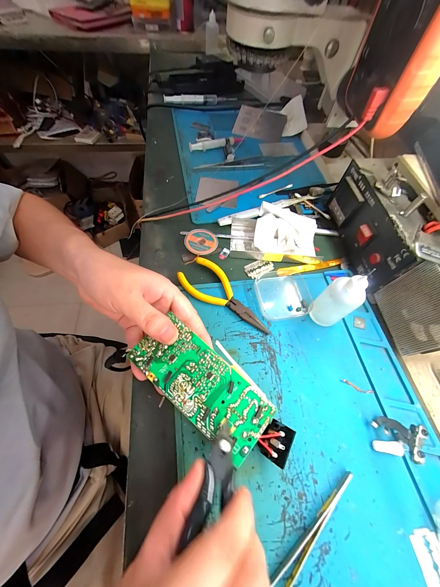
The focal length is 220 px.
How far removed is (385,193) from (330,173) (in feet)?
0.494

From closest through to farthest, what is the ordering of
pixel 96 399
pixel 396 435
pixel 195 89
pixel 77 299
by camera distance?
pixel 396 435, pixel 96 399, pixel 195 89, pixel 77 299

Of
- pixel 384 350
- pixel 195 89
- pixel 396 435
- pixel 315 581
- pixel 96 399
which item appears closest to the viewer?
pixel 315 581

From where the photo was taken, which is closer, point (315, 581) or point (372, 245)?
point (315, 581)

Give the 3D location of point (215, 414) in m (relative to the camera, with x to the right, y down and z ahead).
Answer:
(-0.003, 0.105, 0.190)

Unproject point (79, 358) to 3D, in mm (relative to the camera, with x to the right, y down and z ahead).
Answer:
(-257, 119, 403)

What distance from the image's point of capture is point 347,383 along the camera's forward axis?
9.22 inches

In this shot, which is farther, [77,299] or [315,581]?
[77,299]

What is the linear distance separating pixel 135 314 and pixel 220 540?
156 mm

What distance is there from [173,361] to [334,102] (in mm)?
410

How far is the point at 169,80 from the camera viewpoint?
1.646 feet

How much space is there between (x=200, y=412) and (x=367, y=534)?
0.548 feet

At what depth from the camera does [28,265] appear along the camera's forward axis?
3.585 feet

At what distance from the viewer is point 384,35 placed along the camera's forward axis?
190 mm

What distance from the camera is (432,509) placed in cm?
18.6

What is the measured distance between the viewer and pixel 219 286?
0.282 m

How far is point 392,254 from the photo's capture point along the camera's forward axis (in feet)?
0.786

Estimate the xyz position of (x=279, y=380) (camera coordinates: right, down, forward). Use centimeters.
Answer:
(6.4, 9.3, 23.3)

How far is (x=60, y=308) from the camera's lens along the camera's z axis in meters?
1.083

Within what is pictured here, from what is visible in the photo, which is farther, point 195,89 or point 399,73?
point 195,89

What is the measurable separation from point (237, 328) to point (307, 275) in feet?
0.407

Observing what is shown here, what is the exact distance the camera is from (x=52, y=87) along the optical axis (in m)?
0.808

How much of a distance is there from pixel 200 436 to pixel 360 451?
0.495ft
